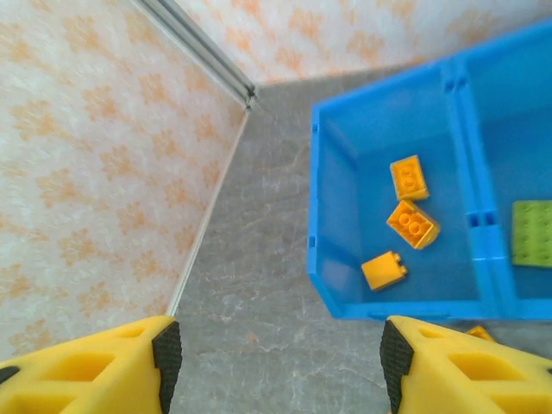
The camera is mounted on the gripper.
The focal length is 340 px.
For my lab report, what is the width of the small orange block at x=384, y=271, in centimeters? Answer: Probably around 4.0 cm.
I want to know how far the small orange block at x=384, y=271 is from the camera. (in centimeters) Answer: Close to 37.6 cm.
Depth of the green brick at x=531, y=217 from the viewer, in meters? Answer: Close to 0.322 m.
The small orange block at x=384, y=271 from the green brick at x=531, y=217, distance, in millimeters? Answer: Somewhere around 150 mm.
